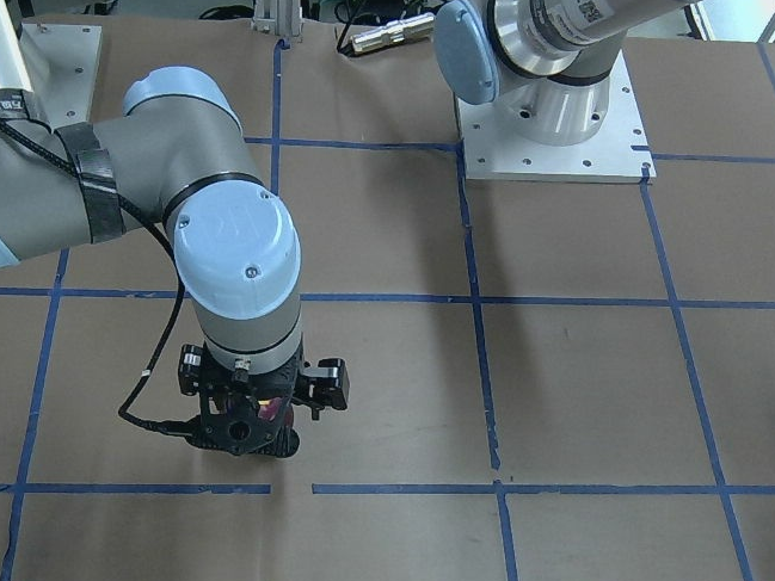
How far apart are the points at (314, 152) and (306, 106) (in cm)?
8.1
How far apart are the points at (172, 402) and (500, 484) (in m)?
0.36
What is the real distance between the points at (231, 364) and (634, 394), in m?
0.52
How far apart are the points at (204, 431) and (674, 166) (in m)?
0.79
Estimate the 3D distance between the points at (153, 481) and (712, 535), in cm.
57.6
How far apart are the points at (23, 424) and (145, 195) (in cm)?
41.6
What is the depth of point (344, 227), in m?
1.03
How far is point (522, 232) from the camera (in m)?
1.04
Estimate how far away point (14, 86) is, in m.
0.54
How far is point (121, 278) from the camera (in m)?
0.98
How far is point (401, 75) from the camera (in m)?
1.16
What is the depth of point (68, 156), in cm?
53.8
